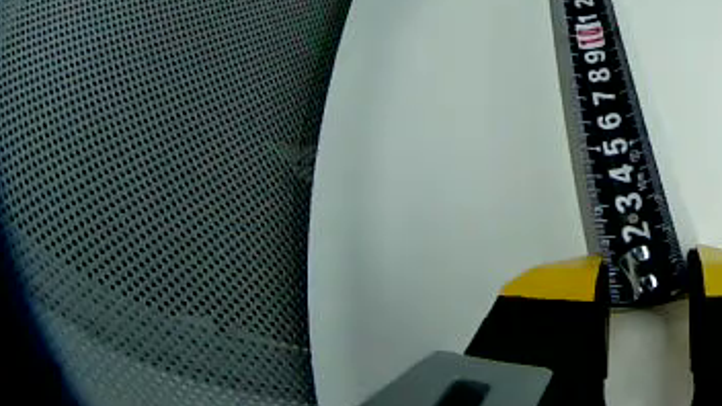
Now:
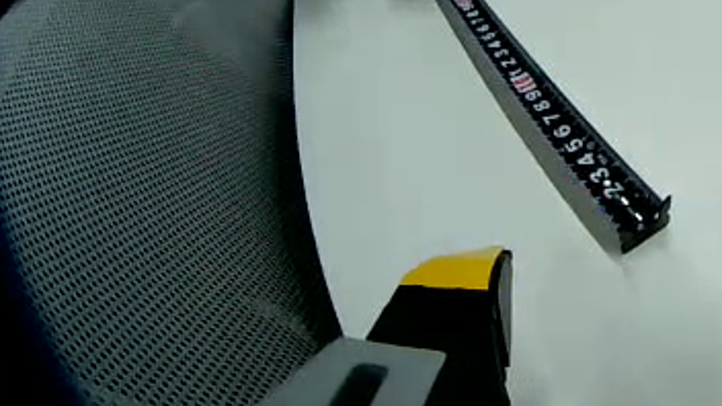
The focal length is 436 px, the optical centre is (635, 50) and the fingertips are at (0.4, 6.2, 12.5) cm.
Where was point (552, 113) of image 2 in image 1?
[608, 90]
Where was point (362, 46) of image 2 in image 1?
out of view
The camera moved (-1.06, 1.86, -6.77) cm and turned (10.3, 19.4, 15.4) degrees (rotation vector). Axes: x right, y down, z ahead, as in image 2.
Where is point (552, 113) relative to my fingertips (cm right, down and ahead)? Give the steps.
Match in image 1: (608, 90)
Lens distortion: small
With the camera's turn undone = (608, 90) rotated by (-10.3, -19.4, -15.4) degrees = (473, 206)
Shift in y = 206 - 113 = 93 px
Pixels from centre = 206 - 50 = 156 px
Depth = (focal length * move down - pixels from centre * move ahead) / shift = (436 * 1.86 - 156 * (-6.77)) / 93 = (810.96 - (-1056.12)) / 93 = 1867.08 / 93 = 20.1 cm
Right of the camera = (x - centre x) * depth / focal length = (552 - 635) * 20.1 / 436 = -3.8 cm
Down from the camera = (y - centre y) * depth / focal length = (113 - 50) * 20.1 / 436 = 2.9 cm
Offset = (right, down, depth) - fingertips = (-3.8, 2.9, 20.1) - (0.4, 6.2, 12.5) = (-4.2, -3.3, 7.6) cm
Between the fingers? no
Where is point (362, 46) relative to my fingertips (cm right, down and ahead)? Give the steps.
Match in image 1: out of view, so can't triangulate
Estimated depth ~ 26.3 cm
Right of the camera ~ -19.2 cm
Down from the camera ~ -0.3 cm
Offset = (right, down, depth) - fingertips = (-19.2, -0.3, 26.3) - (0.4, 6.2, 12.5) = (-19.6, -6.5, 13.8) cm
Between the fingers? no
